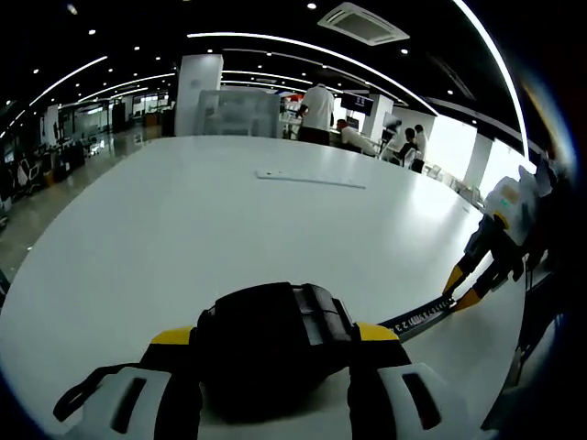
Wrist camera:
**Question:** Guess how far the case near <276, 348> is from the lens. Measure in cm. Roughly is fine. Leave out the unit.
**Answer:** 6

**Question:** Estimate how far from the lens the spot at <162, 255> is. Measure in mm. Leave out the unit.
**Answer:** 188

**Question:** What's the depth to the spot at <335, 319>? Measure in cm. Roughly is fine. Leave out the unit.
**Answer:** 8

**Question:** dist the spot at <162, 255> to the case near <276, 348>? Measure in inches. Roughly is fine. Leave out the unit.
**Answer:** 7

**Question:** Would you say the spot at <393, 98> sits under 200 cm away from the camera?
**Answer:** no

